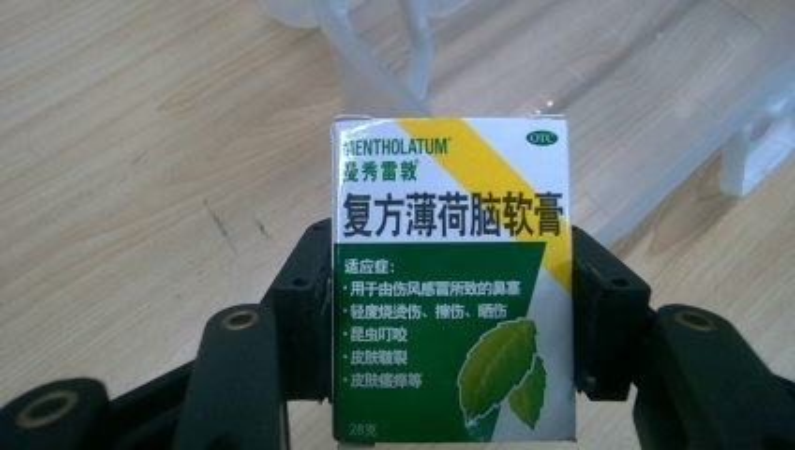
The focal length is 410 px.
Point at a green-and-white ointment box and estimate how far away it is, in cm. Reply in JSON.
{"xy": [454, 351], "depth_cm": 7.8}
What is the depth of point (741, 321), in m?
0.25
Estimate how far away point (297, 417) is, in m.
0.22
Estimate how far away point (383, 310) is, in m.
0.08
